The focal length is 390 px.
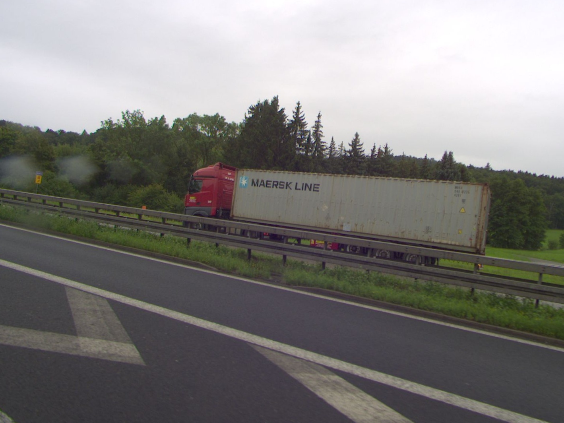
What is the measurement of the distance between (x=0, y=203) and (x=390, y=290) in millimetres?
19950

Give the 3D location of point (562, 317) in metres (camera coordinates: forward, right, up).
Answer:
(7.07, 5.36, -1.94)

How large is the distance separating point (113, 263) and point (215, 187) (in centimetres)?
1178

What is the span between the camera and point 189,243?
1395 centimetres

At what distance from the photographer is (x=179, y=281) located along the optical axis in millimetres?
8552

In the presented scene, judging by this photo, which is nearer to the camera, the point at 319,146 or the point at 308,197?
the point at 308,197

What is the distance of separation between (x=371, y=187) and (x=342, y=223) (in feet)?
6.58

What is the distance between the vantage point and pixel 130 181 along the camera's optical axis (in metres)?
71.3

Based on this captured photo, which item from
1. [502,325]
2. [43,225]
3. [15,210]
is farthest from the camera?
[15,210]

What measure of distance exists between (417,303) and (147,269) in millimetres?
6382

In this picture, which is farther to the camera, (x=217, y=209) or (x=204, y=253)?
(x=217, y=209)

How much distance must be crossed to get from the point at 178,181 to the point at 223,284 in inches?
2735

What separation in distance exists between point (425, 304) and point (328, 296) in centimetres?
215

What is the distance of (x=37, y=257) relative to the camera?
9.33 meters

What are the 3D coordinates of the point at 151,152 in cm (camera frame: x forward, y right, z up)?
(7270, -2317, 1009)

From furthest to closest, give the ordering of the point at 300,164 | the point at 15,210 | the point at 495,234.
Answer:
the point at 300,164, the point at 15,210, the point at 495,234

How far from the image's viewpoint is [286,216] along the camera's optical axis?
62.4 feet

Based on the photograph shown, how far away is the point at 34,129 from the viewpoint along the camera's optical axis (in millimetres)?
61850

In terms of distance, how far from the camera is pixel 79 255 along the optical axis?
10.4 meters

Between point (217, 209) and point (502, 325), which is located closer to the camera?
point (502, 325)

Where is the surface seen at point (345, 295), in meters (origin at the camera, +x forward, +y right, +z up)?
(9.14, 1.51, -1.92)

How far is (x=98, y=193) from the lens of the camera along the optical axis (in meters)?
64.1

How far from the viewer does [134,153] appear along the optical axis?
68.0m
